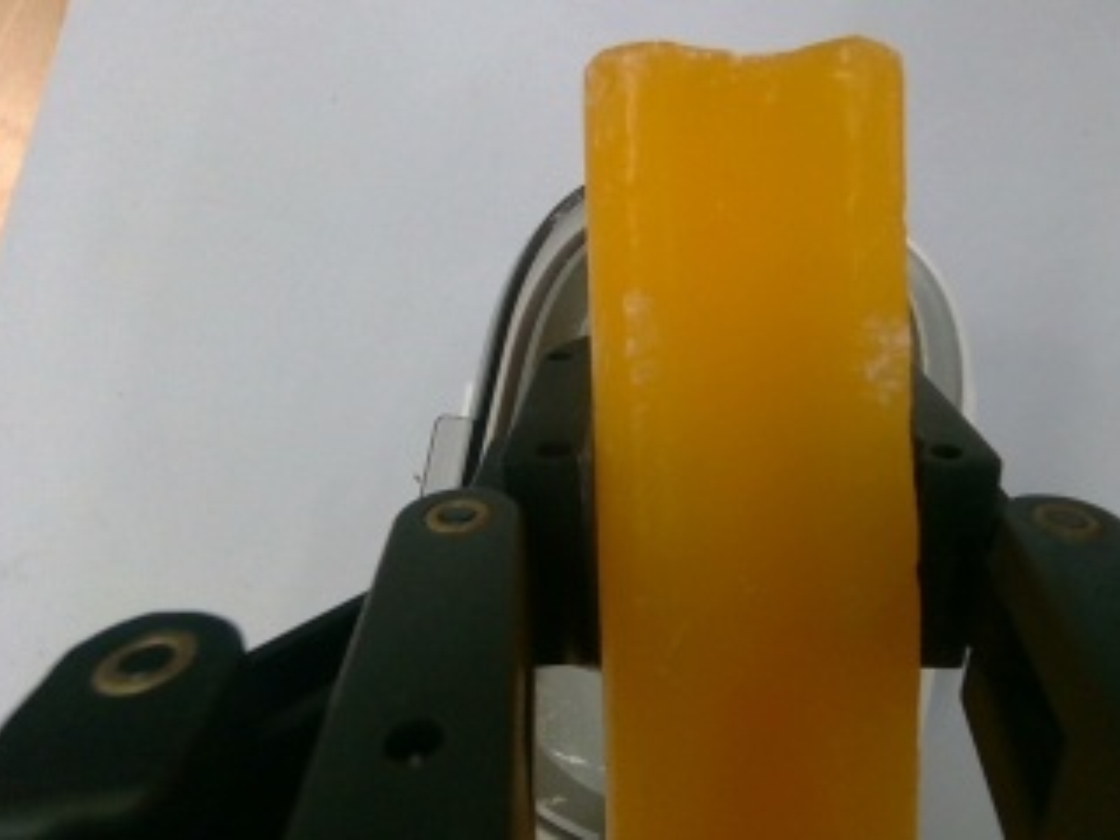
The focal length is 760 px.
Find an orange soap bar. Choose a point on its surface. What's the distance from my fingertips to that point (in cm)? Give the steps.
Where the fingertips would meet: at (702, 387), depth ≈ 10.8 cm
Orange soap bar: at (743, 148), depth ≈ 7.7 cm
Ahead = object depth - fingertip depth = 7.7 - 10.8 = -3.1 cm
Right of the fingertips ≈ 0.3 cm
Down from the fingertips ≈ -2.3 cm
Total distance = √(ahead² + right² + down²) = √((-3.1)² + 0.3² + (-2.3)²) = 3.9 cm
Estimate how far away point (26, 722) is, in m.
0.053
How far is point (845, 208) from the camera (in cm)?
7.7
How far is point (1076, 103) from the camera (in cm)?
18.5
